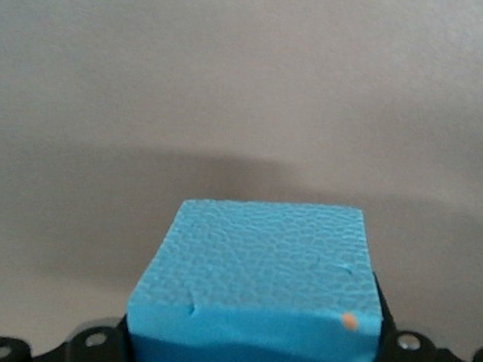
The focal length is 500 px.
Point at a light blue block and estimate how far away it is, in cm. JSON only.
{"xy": [255, 318], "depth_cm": 10.8}
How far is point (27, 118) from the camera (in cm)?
22.5
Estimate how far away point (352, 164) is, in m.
0.229
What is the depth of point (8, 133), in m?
0.226
